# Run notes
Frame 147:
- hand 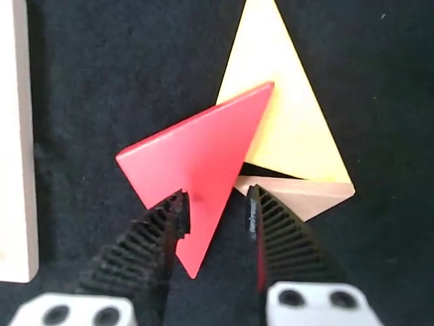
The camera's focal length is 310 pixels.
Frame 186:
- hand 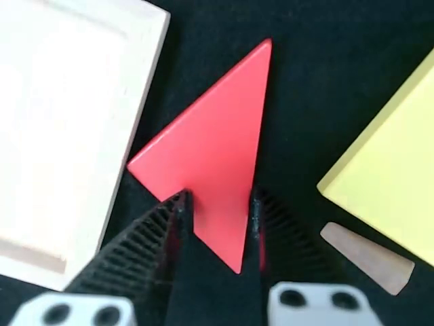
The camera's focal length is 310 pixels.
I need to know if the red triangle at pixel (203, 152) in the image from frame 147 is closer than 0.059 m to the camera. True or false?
False.
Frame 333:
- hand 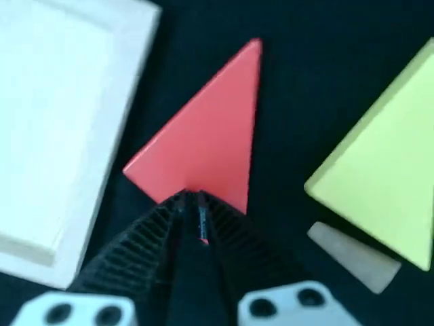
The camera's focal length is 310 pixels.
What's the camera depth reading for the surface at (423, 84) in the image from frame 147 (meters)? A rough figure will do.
0.13
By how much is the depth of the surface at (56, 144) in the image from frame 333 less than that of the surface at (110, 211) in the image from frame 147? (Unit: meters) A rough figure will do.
0.02
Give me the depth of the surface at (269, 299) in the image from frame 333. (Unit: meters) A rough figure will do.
0.08
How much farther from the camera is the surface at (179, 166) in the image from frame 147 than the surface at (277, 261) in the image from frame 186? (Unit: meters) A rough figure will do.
0.04
